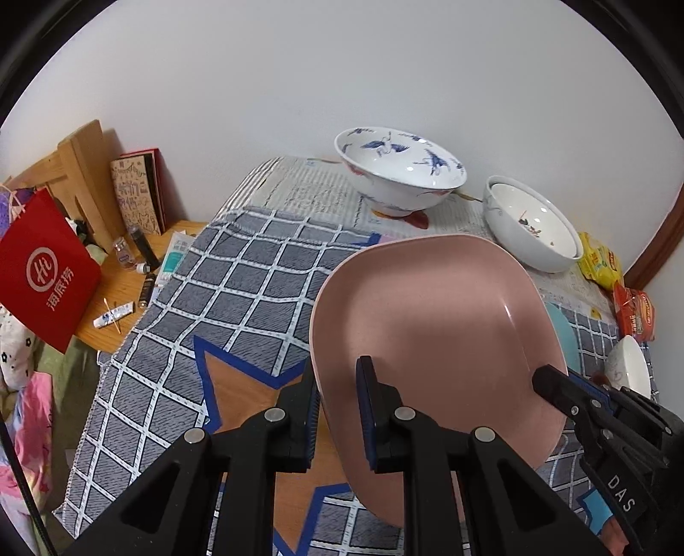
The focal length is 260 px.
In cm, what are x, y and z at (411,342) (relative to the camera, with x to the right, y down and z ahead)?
(4.1, 2.5, 14.1)

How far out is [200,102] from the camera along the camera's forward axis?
1.115 feet

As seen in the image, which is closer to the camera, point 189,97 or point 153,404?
point 153,404

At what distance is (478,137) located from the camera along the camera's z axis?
0.331 metres

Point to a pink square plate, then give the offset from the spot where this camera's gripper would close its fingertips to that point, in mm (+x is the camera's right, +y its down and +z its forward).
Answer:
[431, 325], offset (55, -19, 15)

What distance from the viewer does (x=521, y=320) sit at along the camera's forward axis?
0.141 meters

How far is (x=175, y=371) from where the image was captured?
0.174 meters

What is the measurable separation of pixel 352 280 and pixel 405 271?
34 mm

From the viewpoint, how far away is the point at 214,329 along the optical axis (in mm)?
202

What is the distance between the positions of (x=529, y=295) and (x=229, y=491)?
18.0cm

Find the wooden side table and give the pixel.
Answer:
[109,288]

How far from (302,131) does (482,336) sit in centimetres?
41.8

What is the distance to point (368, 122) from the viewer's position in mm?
355

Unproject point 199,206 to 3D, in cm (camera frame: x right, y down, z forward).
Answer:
(-32.9, -21.5, 53.7)

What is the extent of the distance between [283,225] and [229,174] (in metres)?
0.280

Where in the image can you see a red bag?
[42, 269]

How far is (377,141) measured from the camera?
1.160ft

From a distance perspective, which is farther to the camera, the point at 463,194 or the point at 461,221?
the point at 463,194

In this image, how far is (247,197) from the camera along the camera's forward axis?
33.3 cm

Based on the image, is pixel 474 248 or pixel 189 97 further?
pixel 189 97
